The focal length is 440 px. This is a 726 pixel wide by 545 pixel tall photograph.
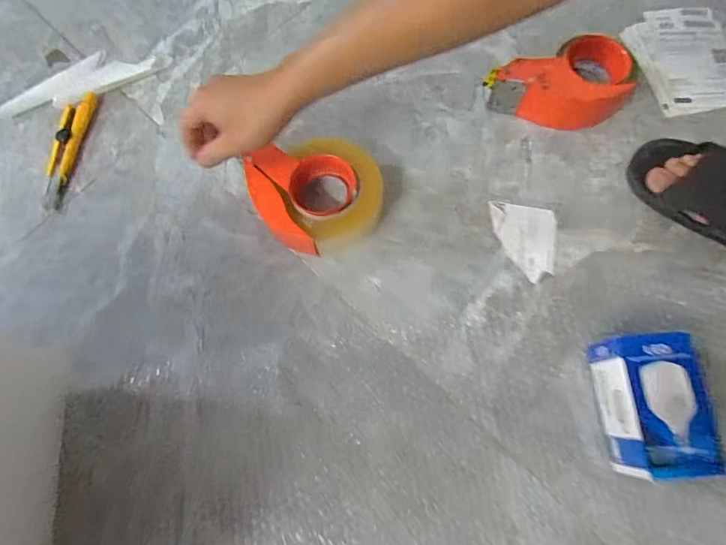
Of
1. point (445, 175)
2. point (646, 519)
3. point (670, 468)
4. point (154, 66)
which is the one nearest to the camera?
point (670, 468)

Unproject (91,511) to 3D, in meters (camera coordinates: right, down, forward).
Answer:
(-0.285, 0.251, 0.463)

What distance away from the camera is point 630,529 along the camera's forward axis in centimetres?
44.9

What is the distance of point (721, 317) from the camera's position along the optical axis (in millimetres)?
496

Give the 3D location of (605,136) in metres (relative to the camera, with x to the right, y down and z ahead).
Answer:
(0.319, -0.179, 0.579)

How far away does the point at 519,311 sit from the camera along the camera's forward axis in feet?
1.683

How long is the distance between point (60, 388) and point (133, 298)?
0.409 feet

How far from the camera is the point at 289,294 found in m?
0.540

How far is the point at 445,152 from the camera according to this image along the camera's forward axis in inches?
23.06

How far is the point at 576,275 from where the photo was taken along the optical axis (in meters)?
0.527

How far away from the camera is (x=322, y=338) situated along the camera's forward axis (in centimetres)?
51.5

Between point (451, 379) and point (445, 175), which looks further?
point (445, 175)

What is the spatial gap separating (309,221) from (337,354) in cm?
15.6

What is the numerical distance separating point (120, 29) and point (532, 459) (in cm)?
80.6

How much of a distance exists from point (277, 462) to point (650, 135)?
2.010 feet

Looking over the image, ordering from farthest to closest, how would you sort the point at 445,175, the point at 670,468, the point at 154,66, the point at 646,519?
the point at 154,66 > the point at 445,175 > the point at 646,519 > the point at 670,468

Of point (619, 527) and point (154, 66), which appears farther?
point (154, 66)

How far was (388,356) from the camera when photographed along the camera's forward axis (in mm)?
506

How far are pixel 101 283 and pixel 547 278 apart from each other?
548mm

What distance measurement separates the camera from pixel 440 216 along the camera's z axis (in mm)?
556

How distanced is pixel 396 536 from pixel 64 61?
779 millimetres

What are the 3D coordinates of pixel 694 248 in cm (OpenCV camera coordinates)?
(39.7, -2.9, 52.7)
